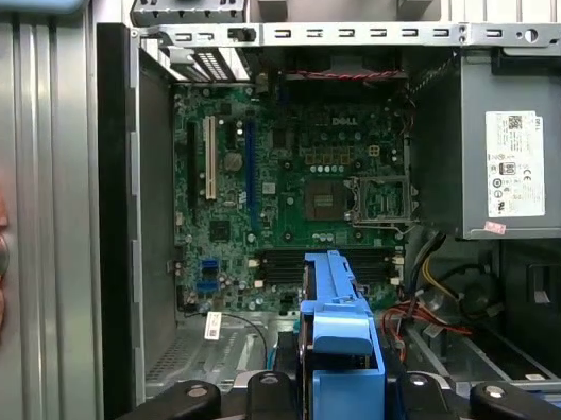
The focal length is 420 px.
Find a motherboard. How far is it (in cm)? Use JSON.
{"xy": [285, 177], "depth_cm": 44.4}
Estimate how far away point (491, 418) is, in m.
0.101
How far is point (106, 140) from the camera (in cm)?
28.6
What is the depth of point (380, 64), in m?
0.305
